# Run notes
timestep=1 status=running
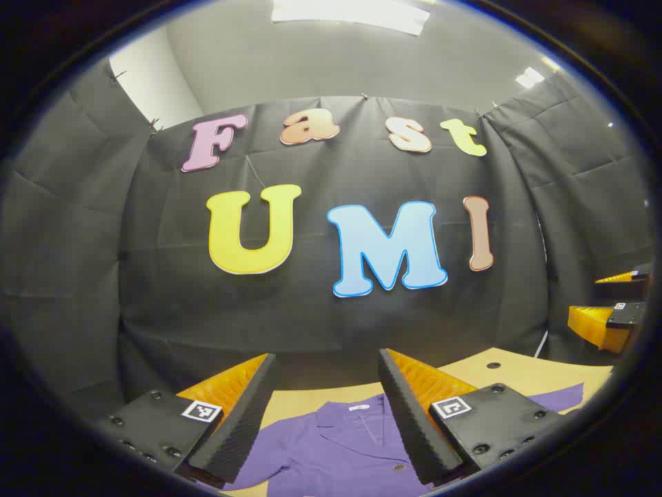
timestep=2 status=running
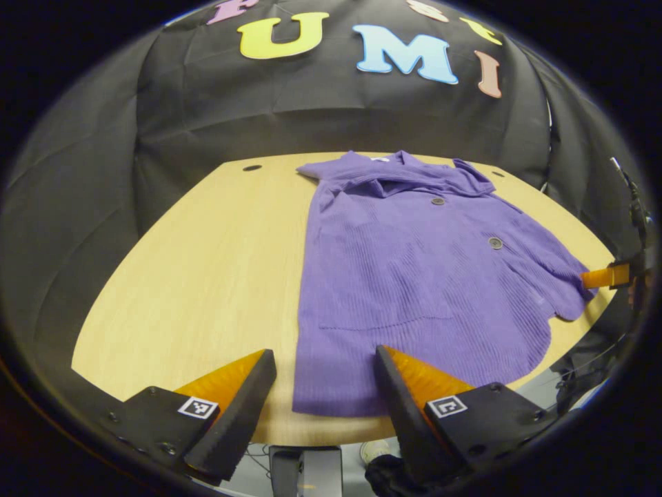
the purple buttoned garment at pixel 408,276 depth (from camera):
9.1 inches
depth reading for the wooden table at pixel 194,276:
9.5 inches
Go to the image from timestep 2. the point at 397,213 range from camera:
13.7 inches
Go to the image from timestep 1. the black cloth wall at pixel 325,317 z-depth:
27.4 inches
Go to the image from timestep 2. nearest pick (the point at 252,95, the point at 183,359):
the point at 183,359
